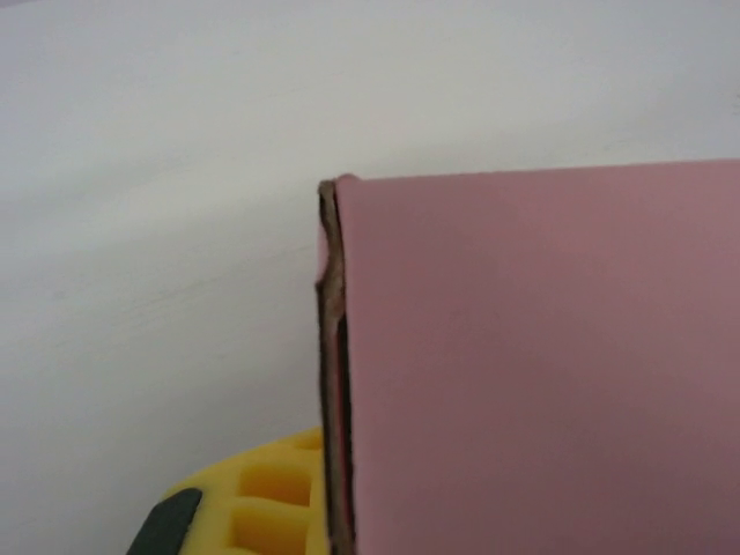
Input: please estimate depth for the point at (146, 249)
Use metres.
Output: The camera is 0.179 m from the point at (146, 249).
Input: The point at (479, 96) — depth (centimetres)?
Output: It's 21.6 cm away.
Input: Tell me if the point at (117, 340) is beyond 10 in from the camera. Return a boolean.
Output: false
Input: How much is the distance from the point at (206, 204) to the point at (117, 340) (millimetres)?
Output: The distance is about 65 mm.
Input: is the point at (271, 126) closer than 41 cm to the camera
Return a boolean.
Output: true
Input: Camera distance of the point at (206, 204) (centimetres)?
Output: Depth: 19.0 cm.
